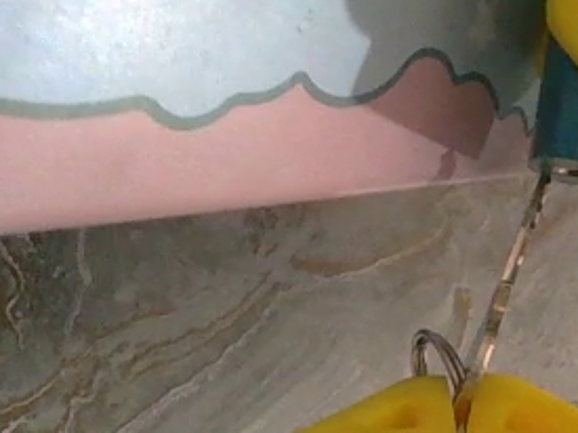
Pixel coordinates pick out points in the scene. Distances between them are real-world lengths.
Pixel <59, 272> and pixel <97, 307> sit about 1.1 cm from each other.
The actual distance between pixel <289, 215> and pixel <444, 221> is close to 4.9 cm.
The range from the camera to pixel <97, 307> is 19.7 cm.
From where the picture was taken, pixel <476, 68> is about 8.7 cm away.
